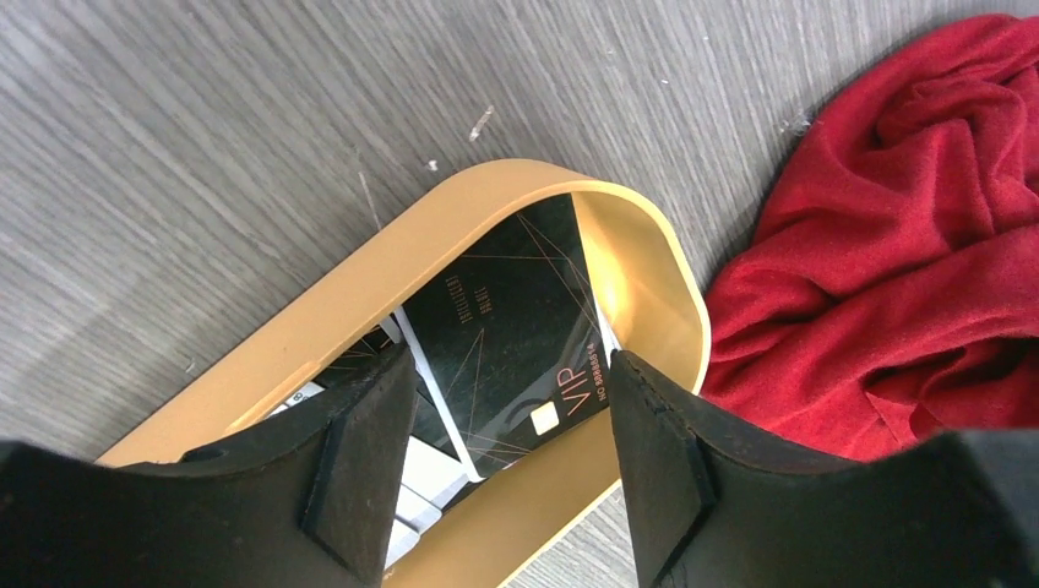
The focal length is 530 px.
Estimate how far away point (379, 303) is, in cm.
11.2
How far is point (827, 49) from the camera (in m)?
0.191
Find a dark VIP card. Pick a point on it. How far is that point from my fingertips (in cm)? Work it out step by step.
Where the fingertips would meet: pixel (510, 361), depth ≈ 14.9 cm
Dark VIP card: pixel (499, 321), depth ≈ 15.1 cm
Ahead = object depth − fingertip depth = 15.1 − 14.9 = 0.2 cm
Right of the fingertips ≈ -0.3 cm
Down from the fingertips ≈ -1.1 cm
Distance = √(ahead² + right² + down²) = √(0.2² + (-0.3)² + (-1.1)²) = 1.2 cm
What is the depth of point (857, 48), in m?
0.197
